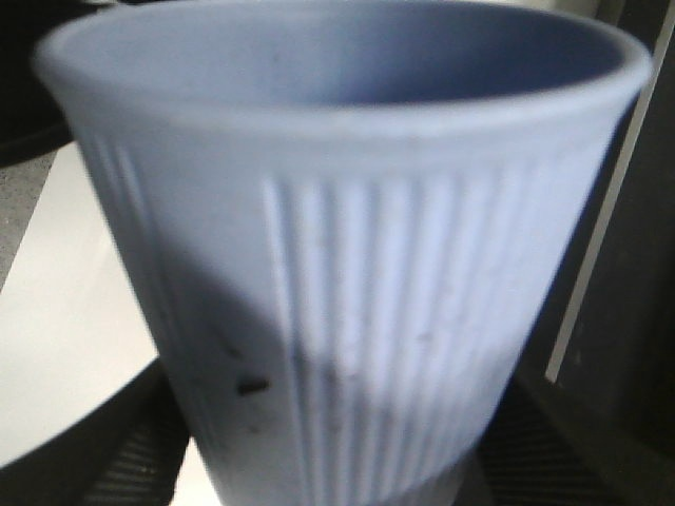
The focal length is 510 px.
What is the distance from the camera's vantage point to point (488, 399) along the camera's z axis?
0.08 meters

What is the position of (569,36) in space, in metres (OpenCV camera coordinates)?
(0.036, -0.033, 0.083)

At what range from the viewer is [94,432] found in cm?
7.8

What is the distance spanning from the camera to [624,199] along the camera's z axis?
0.26 m

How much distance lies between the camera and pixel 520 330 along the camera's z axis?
7.1cm

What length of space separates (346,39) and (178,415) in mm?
76

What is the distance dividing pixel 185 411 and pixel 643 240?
263mm

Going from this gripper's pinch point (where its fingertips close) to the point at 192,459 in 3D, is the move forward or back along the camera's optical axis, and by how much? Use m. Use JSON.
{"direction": "back", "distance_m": 0.033}

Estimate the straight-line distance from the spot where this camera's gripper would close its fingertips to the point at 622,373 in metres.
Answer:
0.23

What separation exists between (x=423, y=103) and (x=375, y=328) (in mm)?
59

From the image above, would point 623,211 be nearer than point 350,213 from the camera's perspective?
No

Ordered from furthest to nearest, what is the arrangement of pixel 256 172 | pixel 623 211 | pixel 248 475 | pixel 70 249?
1. pixel 70 249
2. pixel 623 211
3. pixel 248 475
4. pixel 256 172

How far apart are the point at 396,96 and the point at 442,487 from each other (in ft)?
0.24

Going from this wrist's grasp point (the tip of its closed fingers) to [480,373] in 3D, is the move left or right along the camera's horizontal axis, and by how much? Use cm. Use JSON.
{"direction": "right", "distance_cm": 1.8}

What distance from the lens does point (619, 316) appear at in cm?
28.2

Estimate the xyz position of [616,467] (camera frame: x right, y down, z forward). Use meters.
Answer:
(0.037, 0.030, 0.070)

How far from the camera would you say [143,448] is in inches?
2.99

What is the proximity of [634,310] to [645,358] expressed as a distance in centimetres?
2.9

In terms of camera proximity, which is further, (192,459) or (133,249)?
(192,459)

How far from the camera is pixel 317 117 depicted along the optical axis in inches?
1.76

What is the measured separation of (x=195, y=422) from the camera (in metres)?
0.08

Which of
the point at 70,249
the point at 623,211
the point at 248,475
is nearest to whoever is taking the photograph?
the point at 248,475

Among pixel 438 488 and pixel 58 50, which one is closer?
pixel 58 50

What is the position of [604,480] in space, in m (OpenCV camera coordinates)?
(0.033, 0.030, 0.065)

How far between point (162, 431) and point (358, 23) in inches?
3.18

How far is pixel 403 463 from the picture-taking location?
0.08m

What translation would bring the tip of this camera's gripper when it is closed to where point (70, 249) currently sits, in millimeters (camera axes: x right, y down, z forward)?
(-177, -27, 222)
